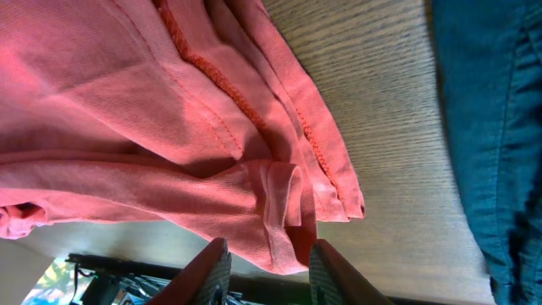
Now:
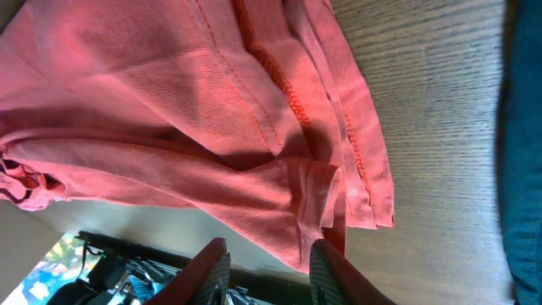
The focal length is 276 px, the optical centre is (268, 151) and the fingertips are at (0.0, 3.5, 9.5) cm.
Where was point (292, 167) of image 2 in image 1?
[253, 169]
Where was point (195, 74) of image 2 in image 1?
[142, 88]
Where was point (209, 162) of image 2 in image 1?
[172, 172]
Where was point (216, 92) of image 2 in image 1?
[167, 104]
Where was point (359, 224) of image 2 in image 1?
[332, 218]
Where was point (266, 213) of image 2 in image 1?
[234, 218]
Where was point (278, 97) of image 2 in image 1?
[228, 103]
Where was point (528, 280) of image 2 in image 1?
[496, 255]
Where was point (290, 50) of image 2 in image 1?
[226, 56]
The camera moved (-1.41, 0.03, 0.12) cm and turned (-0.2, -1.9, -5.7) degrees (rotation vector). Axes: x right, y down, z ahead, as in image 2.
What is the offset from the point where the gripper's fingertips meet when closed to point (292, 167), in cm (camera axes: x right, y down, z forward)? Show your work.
Match in image 1: (253, 169)
Lens distortion: small
Without the rotation = (253, 169) rotated by (0.2, 1.9, 5.7) degrees = (260, 167)
Parallax in x = 260 − 292 = -32 px
Pixels from centre = 260 − 268 = -8 px
Depth = (focal length × move right − pixels from centre × move ahead) ÷ parallax = (276 × (-1.41) − (-8) × 0.12) ÷ (-32) = (-389.16 − (-0.96)) ÷ (-32) = -388.2 ÷ (-32) = 12.1 cm
Right of the camera = (x − centre x) × depth ÷ focal length = (292 − 268) × 12.1 ÷ 276 = 1.1 cm
Down from the camera = (y − centre y) × depth ÷ focal length = (167 − 151) × 12.1 ÷ 276 = 0.7 cm
From the fingertips = (right, down, depth) − fingertips = (1.1, 0.7, 12.1) − (0.0, 3.5, 9.5) = (1.1, -2.8, 2.6) cm
Between the fingers? no
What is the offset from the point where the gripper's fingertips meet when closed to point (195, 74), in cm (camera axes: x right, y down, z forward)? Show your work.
Match in image 1: (142, 88)
Lens distortion: small
Without the rotation = (142, 88) rotated by (0.2, 1.9, 5.7) degrees = (160, 76)
Parallax in x = 160 − 195 = -35 px
Pixels from centre = 160 − 268 = -108 px
Depth = (focal length × move right − pixels from centre × move ahead) ÷ parallax = (276 × (-1.41) − (-108) × 0.12) ÷ (-35) = (-389.16 − (-12.96)) ÷ (-35) = -376.2 ÷ (-35) = 10.7 cm
Right of the camera = (x − centre x) × depth ÷ focal length = (195 − 268) × 10.7 ÷ 276 = -2.8 cm
Down from the camera = (y − centre y) × depth ÷ focal length = (74 − 151) × 10.7 ÷ 276 = -3.0 cm
From the fingertips = (right, down, depth) − fingertips = (-2.8, -3.0, 10.7) − (0.0, 3.5, 9.5) = (-2.8, -6.5, 1.2) cm
Between the fingers? no
